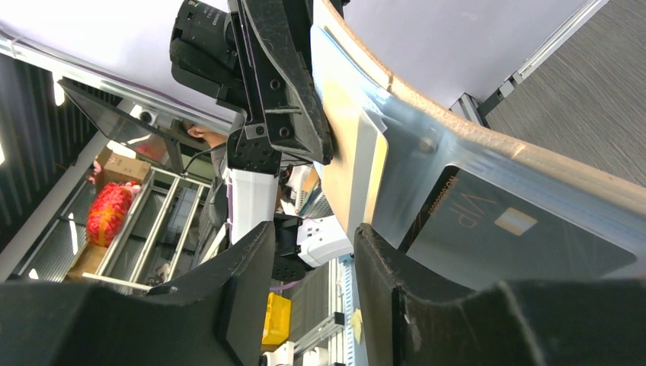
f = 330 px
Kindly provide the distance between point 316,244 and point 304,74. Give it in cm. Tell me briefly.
Somewhere around 34.7cm.
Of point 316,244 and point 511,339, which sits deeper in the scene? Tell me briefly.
point 316,244
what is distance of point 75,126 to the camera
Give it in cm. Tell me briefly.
Depth: 371.2cm.
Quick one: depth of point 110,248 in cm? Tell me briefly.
Point 110,248 sits about 329.2cm away.
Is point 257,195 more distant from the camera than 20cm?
Yes
